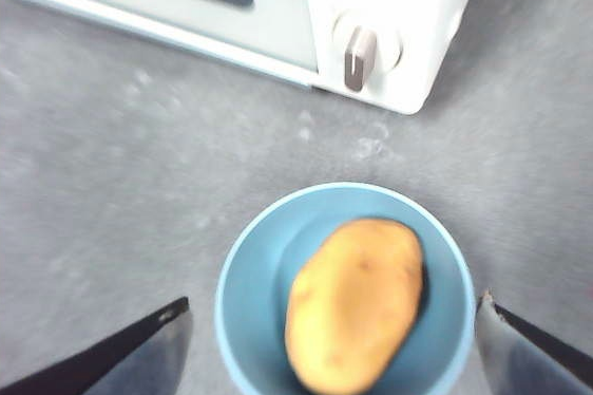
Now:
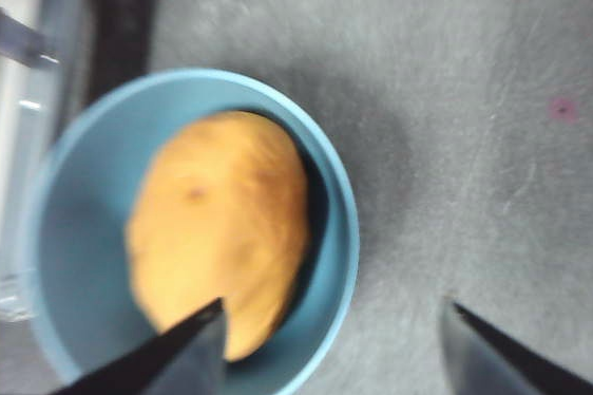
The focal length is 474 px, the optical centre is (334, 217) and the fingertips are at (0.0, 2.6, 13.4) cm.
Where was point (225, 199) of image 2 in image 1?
[385, 276]
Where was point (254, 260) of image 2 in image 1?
[389, 324]
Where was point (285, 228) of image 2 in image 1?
[412, 310]
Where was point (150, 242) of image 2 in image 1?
[318, 289]
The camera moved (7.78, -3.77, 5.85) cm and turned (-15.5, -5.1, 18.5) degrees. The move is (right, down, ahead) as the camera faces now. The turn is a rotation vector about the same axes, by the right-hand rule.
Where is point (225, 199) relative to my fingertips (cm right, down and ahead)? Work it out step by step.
Same point in image 1: (385, 276)
Lens distortion: small
Corrected for the turn = (385, 276) rotated by (15.5, 5.1, -18.5) degrees = (424, 122)
Parallax in x = 424 - 225 = 199 px
Pixels from centre = 424 - 334 = 90 px
Depth = (focal length * move right - pixels from centre * move ahead) / parallax = (474 * 7.78 - 90 * 5.85) / 199 = (3687.72 - 526.5) / 199 = 3161.22 / 199 = 15.9 cm
Right of the camera = (x - centre x) * depth / focal length = (225 - 334) * 15.9 / 474 = -3.7 cm
Down from the camera = (y - centre y) * depth / focal length = (199 - 217) * 15.9 / 474 = -0.6 cm
From the fingertips = (right, down, depth) - fingertips = (-3.7, -0.6, 15.9) - (0.0, 2.6, 13.4) = (-3.7, -3.2, 2.5) cm
Between the fingers? no
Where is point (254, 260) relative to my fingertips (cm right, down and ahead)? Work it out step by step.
Same point in image 1: (389, 324)
Lens distortion: small
Corrected for the turn = (389, 324) rotated by (15.5, 5.1, -18.5) degrees = (441, 167)
Parallax in x = 441 - 254 = 187 px
Pixels from centre = 441 - 334 = 107 px
Depth = (focal length * move right - pixels from centre * move ahead) / parallax = (474 * 7.78 - 107 * 5.85) / 187 = (3687.72 - 625.95) / 187 = 3061.77 / 187 = 16.4 cm
Right of the camera = (x - centre x) * depth / focal length = (254 - 334) * 16.4 / 474 = -2.8 cm
Down from the camera = (y - centre y) * depth / focal length = (260 - 217) * 16.4 / 474 = 1.5 cm
From the fingertips = (right, down, depth) - fingertips = (-2.8, 1.5, 16.4) - (0.0, 2.6, 13.4) = (-2.8, -1.1, 3.0) cm
Between the fingers? no
